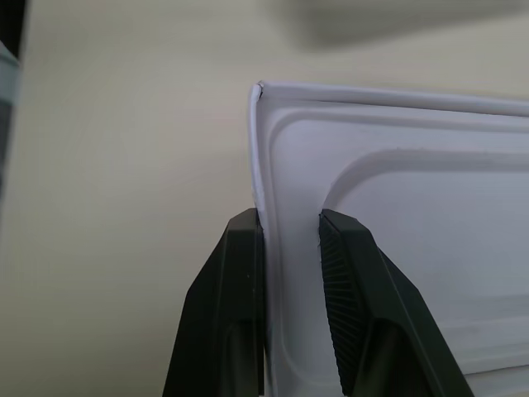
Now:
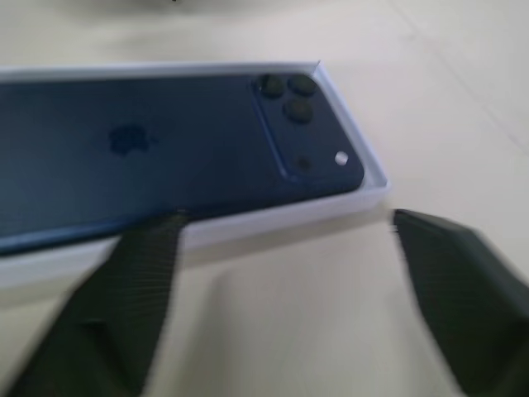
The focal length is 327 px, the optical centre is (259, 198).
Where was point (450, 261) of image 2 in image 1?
on the gripper
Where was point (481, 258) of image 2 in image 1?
on the gripper
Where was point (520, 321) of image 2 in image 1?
on the gripper
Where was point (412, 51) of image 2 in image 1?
out of view
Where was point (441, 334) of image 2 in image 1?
on the gripper
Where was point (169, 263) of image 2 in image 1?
on the gripper
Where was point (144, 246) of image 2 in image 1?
on the gripper
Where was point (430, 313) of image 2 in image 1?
on the gripper
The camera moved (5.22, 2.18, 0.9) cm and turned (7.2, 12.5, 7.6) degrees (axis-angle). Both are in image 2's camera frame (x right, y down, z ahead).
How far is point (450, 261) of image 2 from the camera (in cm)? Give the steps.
Same point in image 1: it moves with the camera, so can't triangulate
Depth by eye ≈ 7.2 cm
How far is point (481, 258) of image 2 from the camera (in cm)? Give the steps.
Same point in image 1: it moves with the camera, so can't triangulate
Depth by eye ≈ 6.7 cm
